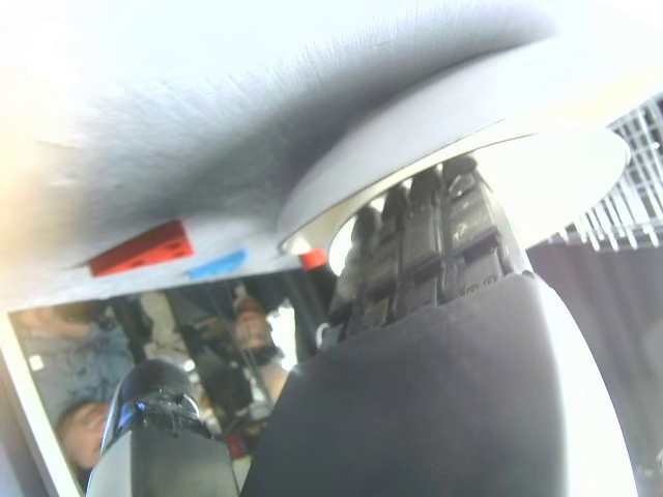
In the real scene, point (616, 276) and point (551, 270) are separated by 13.3 centimeters, point to point.
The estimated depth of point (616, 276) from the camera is 77.7 centimeters.
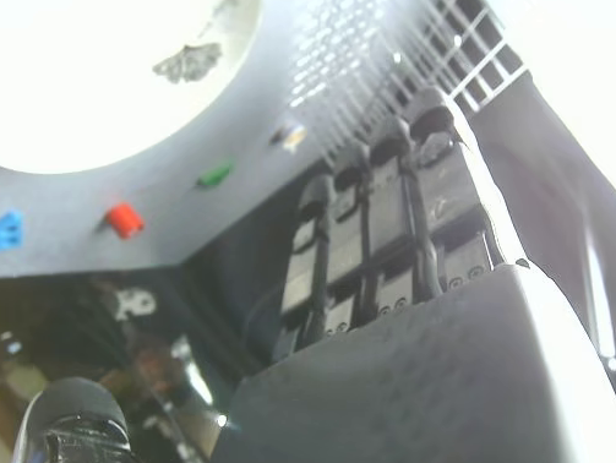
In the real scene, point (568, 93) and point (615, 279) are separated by 31.6 centimeters, point to point.
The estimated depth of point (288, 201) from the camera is 96.7 centimeters.
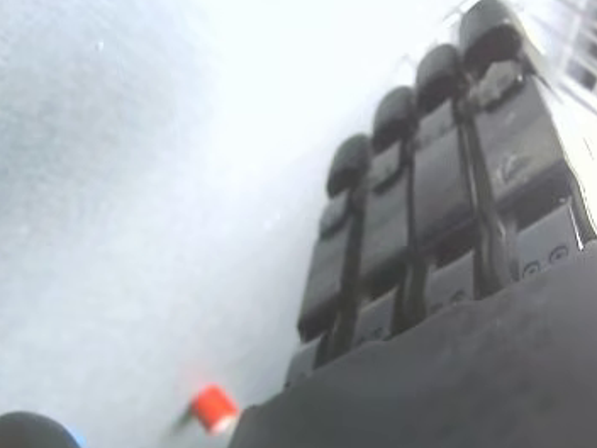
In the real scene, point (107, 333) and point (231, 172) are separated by 11.4 centimeters, point to point.
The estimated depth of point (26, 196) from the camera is 21.4 centimeters.
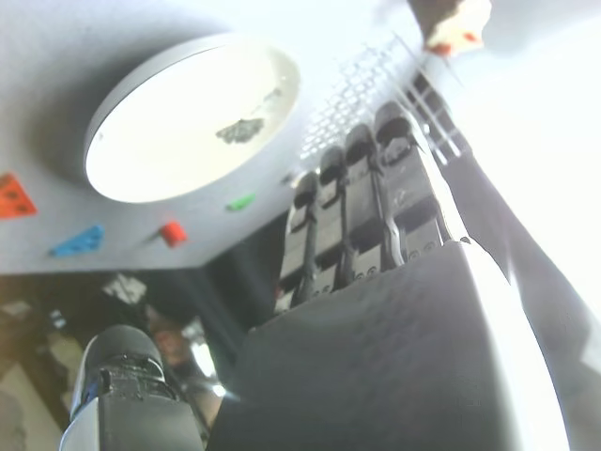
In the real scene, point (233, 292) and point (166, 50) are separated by 91.6 centimeters, point to point.
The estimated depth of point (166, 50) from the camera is 19.0 centimeters.
